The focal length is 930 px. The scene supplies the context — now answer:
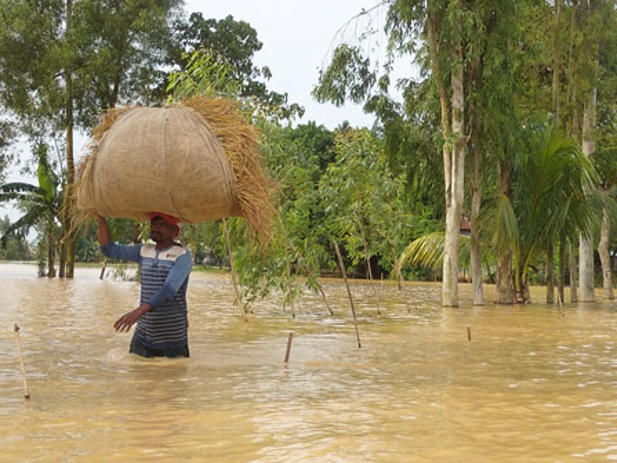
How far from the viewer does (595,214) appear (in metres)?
24.0

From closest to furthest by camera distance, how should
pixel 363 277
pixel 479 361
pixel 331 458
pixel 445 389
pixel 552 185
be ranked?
pixel 331 458, pixel 445 389, pixel 479 361, pixel 552 185, pixel 363 277

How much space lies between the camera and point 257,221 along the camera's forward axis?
996cm

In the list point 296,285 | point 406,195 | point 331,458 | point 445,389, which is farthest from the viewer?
point 406,195

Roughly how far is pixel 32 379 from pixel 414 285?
31.5 m

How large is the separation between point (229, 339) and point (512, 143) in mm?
11268

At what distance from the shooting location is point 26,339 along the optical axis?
11.8m

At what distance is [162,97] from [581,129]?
17.7 m

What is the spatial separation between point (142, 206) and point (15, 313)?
816 cm

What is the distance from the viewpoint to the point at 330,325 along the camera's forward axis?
15.3 m

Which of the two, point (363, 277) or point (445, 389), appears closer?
point (445, 389)

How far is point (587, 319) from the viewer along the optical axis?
1835 centimetres

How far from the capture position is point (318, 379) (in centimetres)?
862

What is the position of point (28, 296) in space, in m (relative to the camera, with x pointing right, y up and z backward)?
(-6.29, -1.49, -21.97)

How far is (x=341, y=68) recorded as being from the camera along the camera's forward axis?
69.8 feet

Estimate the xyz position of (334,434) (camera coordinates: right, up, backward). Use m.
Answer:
(0.18, -1.32, -5.98)

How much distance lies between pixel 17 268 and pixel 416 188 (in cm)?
3511

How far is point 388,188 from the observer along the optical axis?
2470cm

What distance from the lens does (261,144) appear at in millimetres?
13646

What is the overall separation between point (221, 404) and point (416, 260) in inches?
898

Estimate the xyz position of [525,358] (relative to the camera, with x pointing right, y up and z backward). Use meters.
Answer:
(2.58, -1.51, -10.75)

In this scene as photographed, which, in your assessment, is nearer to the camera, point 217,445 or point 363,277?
point 217,445

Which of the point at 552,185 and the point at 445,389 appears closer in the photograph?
the point at 445,389
